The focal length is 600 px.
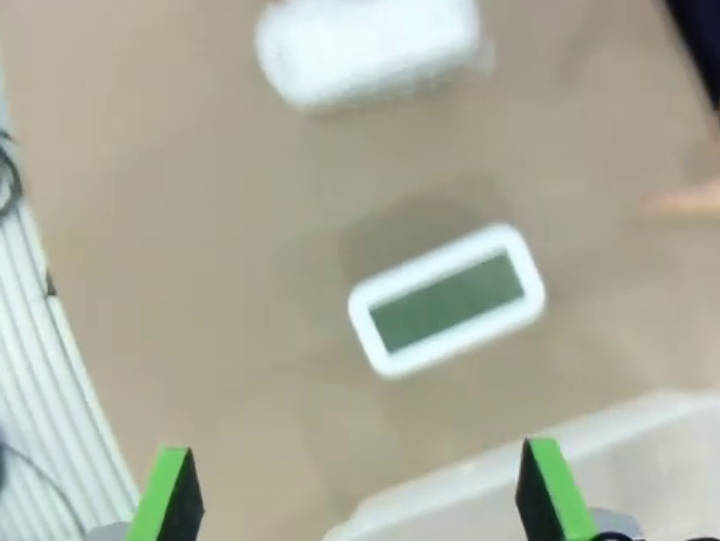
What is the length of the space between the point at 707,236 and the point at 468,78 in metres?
0.239

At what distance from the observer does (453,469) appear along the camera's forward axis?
1.540 feet

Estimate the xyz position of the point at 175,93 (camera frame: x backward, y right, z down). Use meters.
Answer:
(-0.485, -0.158, -0.153)

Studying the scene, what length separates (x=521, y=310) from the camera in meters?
0.417

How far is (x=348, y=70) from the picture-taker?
0.394 m

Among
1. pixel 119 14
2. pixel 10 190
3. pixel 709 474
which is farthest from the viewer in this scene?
pixel 10 190

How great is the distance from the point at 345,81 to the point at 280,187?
114 mm

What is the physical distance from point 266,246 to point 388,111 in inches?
5.76

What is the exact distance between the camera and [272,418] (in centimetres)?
48.8

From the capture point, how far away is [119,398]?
503 mm

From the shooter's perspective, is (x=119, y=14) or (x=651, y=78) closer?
(x=651, y=78)

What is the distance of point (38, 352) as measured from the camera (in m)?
0.655

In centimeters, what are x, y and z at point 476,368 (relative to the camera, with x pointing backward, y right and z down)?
(-46.8, 9.3, 7.8)

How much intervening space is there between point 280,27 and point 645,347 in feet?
1.228

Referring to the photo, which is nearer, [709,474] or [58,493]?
[709,474]

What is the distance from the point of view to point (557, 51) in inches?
17.76

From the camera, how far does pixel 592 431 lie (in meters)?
0.404

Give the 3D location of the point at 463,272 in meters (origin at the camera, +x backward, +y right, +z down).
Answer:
(-0.421, 0.074, 0.002)

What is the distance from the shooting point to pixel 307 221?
0.477m

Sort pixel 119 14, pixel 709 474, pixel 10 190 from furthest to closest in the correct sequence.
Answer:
1. pixel 10 190
2. pixel 119 14
3. pixel 709 474

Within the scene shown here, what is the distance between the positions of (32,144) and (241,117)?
21.3 cm

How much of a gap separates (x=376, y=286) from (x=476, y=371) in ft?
0.376

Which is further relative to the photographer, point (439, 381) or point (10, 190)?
point (10, 190)
